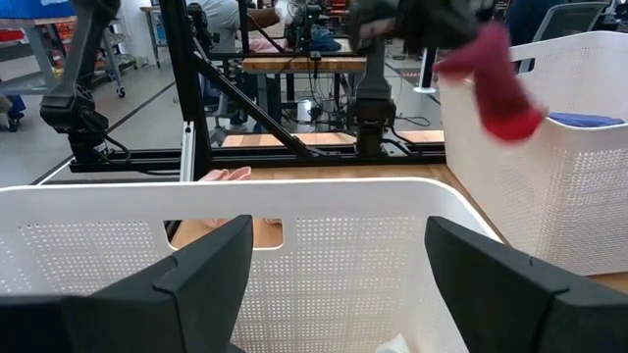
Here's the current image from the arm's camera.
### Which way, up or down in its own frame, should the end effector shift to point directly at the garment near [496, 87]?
up

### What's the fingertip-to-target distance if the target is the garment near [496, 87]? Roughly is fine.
roughly 28 centimetres

